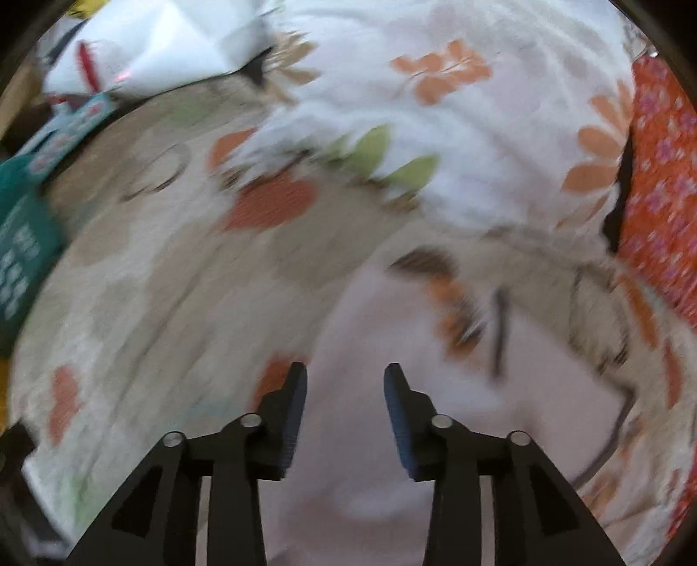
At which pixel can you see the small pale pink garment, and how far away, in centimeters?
x=356, y=392, 16.8 cm

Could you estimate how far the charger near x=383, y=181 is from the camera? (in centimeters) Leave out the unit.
not in frame

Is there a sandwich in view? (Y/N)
N

